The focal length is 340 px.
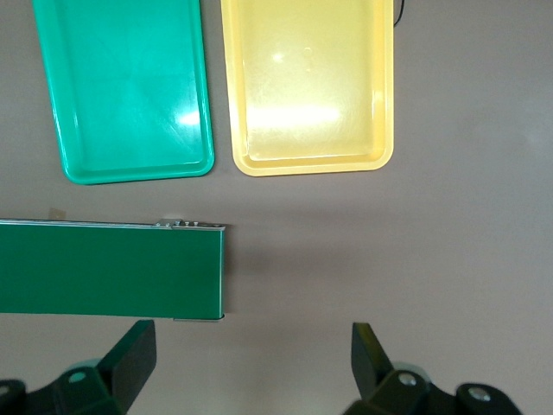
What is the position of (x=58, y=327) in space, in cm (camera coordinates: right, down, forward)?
(-41.3, 22.2, 62.0)

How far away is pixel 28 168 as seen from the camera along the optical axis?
0.572 metres

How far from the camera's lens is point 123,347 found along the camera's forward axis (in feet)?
0.408

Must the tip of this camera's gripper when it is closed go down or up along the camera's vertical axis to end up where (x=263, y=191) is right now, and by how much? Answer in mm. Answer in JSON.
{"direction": "up", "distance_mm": 90}

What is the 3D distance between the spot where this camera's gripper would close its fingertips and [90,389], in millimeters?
78

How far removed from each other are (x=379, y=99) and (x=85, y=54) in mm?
488

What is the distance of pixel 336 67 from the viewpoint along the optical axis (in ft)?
1.809

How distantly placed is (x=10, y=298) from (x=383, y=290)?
2.074ft

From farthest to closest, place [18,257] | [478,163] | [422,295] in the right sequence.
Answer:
[422,295] → [478,163] → [18,257]

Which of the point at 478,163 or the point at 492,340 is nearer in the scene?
the point at 478,163

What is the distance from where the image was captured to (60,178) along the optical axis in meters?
0.576

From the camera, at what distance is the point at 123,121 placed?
1.843 feet

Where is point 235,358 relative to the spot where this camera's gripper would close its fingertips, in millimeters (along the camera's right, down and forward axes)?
(-72, 226, 473)

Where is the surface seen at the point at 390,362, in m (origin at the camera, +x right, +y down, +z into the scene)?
(0.039, 0.053, 0.115)

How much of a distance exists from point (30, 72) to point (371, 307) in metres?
0.716

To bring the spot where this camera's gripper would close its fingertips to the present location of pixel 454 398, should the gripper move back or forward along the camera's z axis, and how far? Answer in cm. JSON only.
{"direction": "back", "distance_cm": 6.3}

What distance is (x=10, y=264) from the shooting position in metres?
0.527

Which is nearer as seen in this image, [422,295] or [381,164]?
[381,164]

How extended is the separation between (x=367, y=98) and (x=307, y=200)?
200 mm

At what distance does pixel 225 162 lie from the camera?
1.888 ft

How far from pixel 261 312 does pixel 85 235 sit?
327mm

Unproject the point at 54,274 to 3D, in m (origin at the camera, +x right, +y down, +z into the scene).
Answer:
(-0.359, 0.105, 0.531)

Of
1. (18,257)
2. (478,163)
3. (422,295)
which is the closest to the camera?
(18,257)

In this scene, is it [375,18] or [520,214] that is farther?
[520,214]

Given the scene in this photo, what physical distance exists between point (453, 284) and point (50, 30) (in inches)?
32.02

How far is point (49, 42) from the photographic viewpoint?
52.6 cm

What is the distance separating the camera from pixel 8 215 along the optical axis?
585mm
